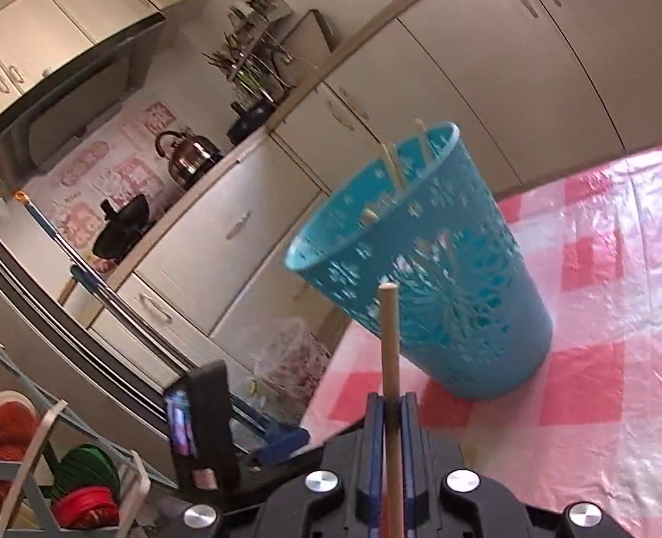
Question: How far is the point at (615,92) from where the picture was taken? Give it in metres. Leave out the unit.
Answer: 0.74

Question: What's the distance to the point at (262,356) from the camera position? Give it in metres. Leave out the unit.
Answer: 1.20

Question: What's the distance to the point at (282,112) from the camera position? Give it in metres. Leave out the unit.
Answer: 1.42

Question: Please determine how far apart the point at (137,78) and the point at (615,92) are. Give it in metres. Leave out the unit.
Answer: 2.00

Question: Checking: how far is the point at (101,275) from my camera right now? Give it in metres. Leave out the unit.
Answer: 1.46

